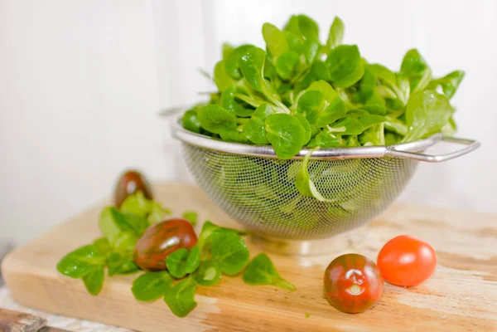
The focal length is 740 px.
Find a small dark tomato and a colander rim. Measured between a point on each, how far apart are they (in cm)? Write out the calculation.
Small dark tomato: pixel (162, 243), depth ≈ 55.4 cm
Colander rim: pixel (302, 153), depth ≈ 50.8 cm
Gap across the image ≈ 12.1 cm
Depth gap = 55.4 − 50.8 = 4.6 cm
Straight-line distance = √(gap across the image² + depth gap²) = √(12.1² + 4.6²) = 12.9 cm
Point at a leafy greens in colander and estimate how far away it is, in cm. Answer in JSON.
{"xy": [321, 95], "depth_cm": 51.5}
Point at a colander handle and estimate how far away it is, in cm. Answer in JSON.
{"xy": [437, 157], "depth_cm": 49.6}
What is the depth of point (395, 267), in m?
0.533
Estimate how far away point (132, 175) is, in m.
0.685
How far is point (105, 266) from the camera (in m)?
0.578
